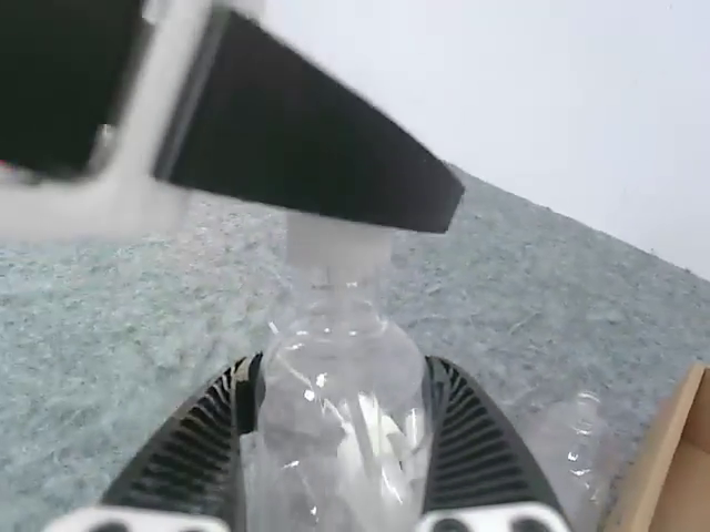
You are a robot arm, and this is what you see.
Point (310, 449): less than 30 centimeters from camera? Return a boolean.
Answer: True
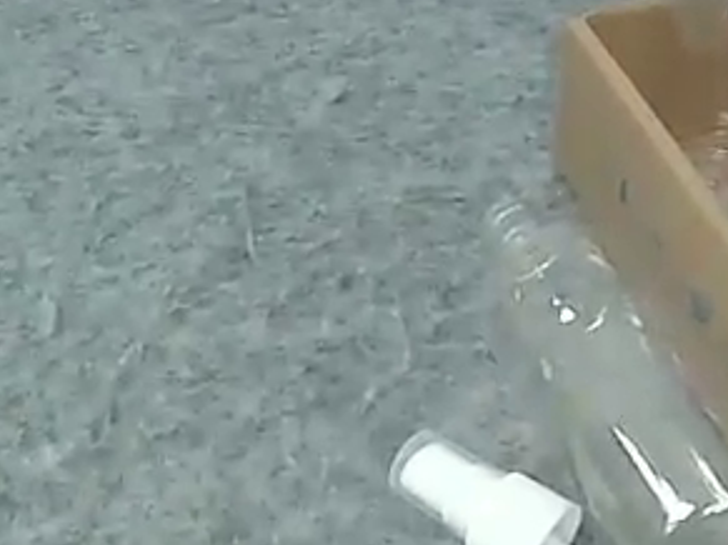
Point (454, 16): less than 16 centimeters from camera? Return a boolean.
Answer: False
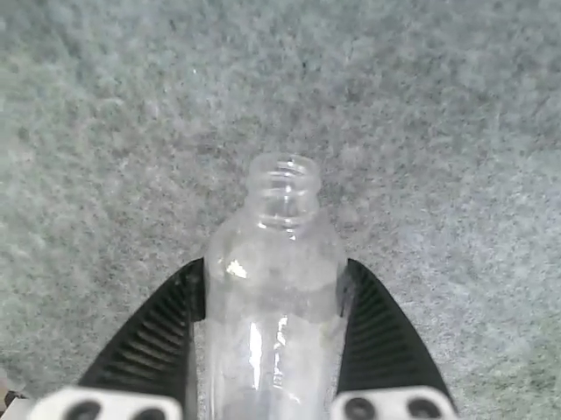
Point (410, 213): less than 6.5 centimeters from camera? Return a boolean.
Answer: False
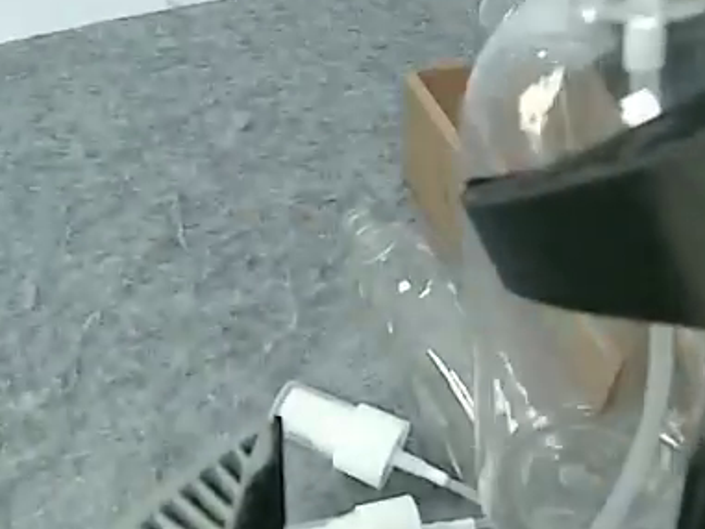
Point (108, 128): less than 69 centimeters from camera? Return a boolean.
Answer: True
